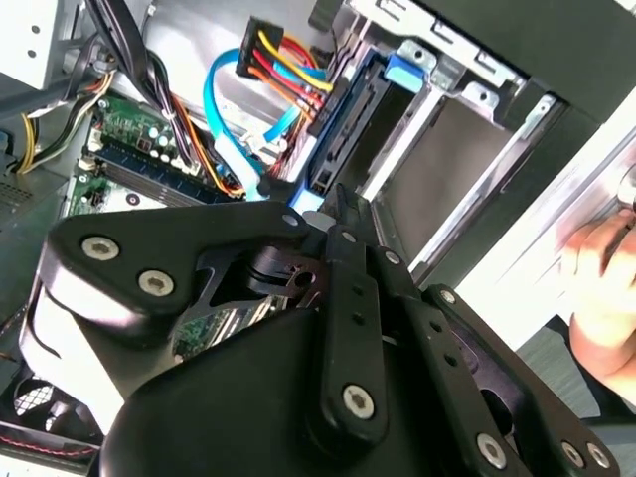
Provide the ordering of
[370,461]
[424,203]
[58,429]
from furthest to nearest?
[58,429] > [424,203] > [370,461]

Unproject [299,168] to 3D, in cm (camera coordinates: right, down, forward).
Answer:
(-0.9, -3.5, 20.4)

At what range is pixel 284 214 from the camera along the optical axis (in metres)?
0.115

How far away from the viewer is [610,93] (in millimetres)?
160

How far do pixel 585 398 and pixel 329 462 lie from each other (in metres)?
2.297

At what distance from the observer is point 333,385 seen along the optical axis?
64 mm

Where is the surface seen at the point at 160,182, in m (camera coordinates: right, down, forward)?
(-0.127, -0.044, 0.317)

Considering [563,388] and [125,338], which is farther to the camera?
[563,388]

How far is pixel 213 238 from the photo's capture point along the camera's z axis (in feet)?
0.295

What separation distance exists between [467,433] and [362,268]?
0.165ft

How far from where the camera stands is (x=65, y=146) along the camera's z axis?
324mm

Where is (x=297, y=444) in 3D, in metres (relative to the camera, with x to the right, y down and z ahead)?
(-0.003, 0.032, 0.061)

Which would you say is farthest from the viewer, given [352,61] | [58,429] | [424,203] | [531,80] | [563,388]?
[563,388]

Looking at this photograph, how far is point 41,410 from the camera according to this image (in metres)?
0.322

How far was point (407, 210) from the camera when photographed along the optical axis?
0.978 ft

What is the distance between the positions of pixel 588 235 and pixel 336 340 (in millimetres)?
395

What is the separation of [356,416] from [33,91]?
253 millimetres

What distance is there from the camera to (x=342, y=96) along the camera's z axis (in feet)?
0.515

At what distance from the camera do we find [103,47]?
0.268 metres

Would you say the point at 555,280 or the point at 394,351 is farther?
the point at 555,280

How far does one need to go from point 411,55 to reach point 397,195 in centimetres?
17.2

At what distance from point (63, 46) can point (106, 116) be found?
3.57 inches

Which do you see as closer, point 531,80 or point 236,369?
point 236,369
